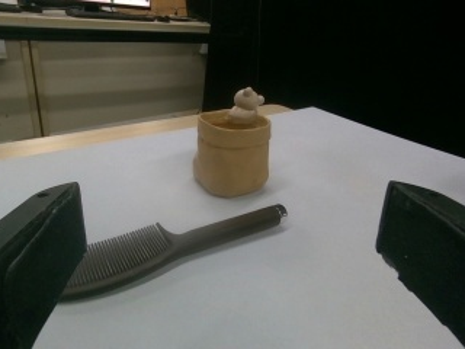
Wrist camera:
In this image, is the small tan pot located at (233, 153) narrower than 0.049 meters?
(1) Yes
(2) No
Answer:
2
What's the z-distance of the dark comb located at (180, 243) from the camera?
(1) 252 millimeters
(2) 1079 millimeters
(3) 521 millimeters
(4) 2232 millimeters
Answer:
1
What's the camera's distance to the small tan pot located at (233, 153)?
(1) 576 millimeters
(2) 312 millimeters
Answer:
2
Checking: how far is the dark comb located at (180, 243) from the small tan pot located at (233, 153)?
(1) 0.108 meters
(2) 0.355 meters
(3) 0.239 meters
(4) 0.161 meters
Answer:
1
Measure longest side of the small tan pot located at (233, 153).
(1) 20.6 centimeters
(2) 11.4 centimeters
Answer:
2
